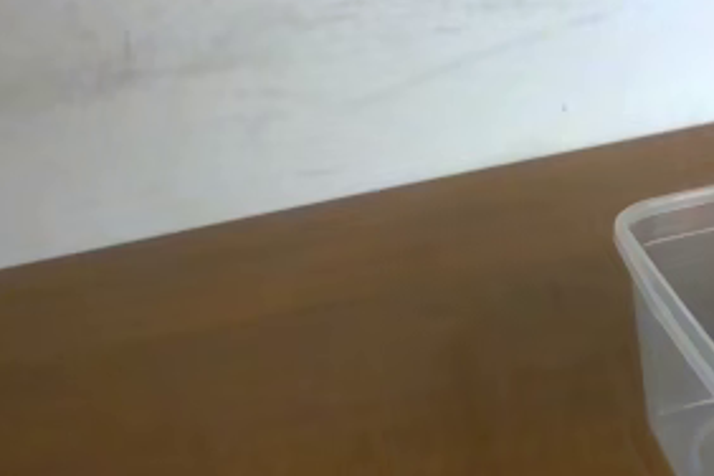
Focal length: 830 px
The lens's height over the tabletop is 0.245 metres.
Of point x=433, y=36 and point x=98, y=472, point x=98, y=472 is lower.
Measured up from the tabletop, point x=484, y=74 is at 0.068 metres.
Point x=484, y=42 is 0.089 metres above the tabletop.
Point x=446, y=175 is 0.000 metres above the tabletop.
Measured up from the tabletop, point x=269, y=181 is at 0.024 metres.
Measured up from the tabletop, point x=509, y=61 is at 0.073 metres.
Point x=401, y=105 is 0.058 metres above the tabletop.
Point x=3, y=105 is 0.117 metres above the tabletop.
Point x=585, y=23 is 0.088 metres above the tabletop.
